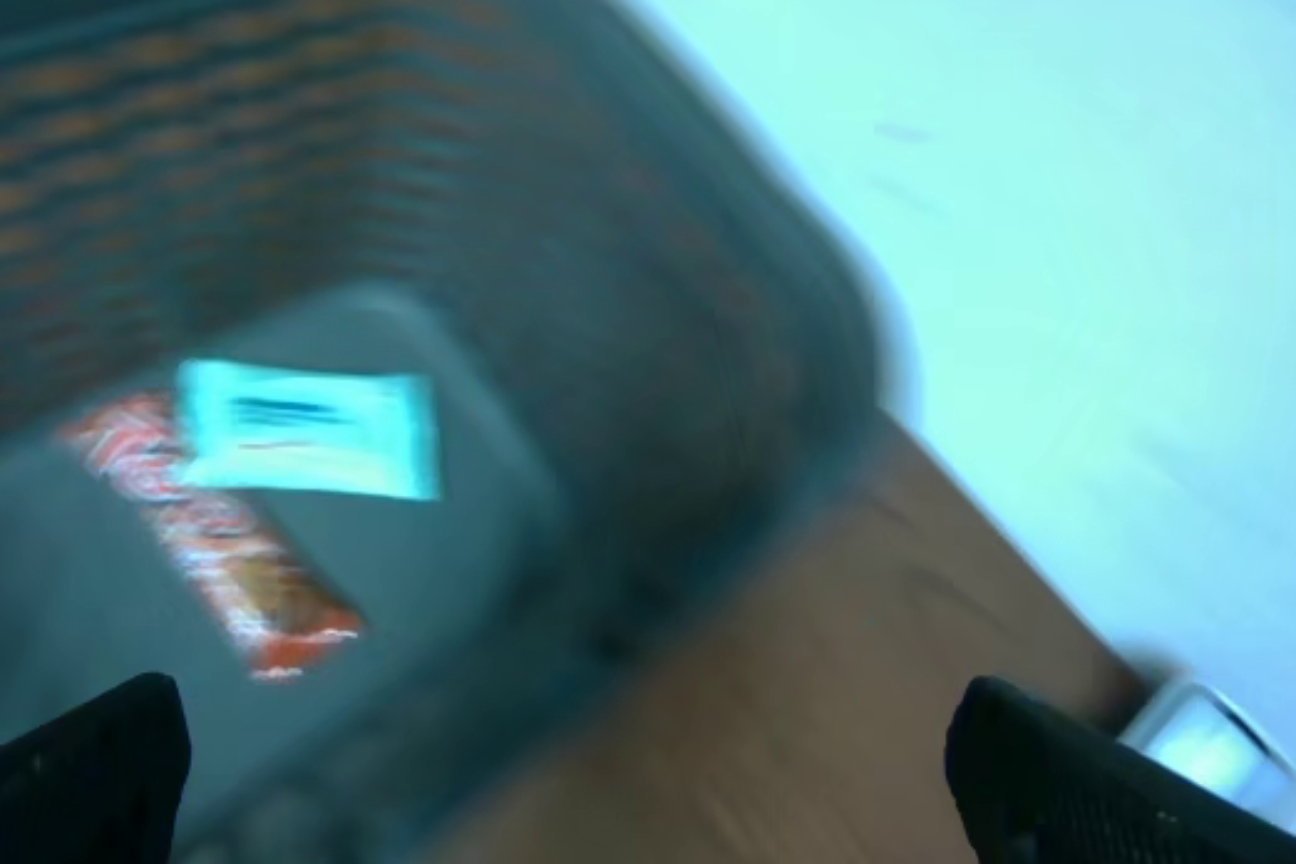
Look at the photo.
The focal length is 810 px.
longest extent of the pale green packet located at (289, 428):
14.2 centimetres
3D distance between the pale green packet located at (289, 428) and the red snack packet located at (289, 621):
11.3 centimetres
